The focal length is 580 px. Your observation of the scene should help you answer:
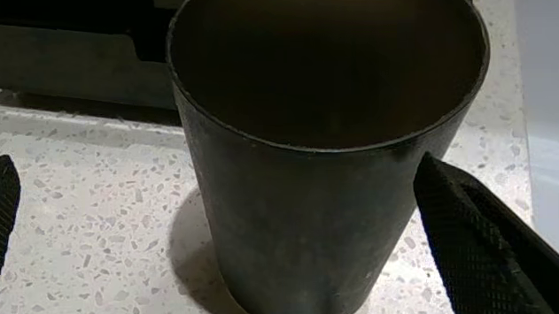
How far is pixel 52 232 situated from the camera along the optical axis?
0.786 feet

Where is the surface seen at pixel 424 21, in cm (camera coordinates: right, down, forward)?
(3.7, -3.5, 16.6)

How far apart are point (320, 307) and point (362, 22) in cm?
9.1

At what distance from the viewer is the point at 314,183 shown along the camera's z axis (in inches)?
5.23

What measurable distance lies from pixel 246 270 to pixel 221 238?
13mm

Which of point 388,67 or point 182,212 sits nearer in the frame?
point 388,67

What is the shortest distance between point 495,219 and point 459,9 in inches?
2.62

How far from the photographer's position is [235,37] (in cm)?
17.6

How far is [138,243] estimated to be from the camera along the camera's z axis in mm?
238

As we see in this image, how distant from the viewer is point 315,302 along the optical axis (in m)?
0.193

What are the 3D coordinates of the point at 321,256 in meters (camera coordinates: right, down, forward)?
(0.011, 0.027, 0.163)

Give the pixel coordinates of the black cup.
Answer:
(322, 126)

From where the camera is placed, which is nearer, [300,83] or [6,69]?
[300,83]

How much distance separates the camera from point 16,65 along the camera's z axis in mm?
262

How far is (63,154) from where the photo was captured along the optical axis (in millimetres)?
269

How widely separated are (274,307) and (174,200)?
7.7 centimetres

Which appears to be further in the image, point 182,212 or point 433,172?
point 182,212

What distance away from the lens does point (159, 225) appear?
244 mm
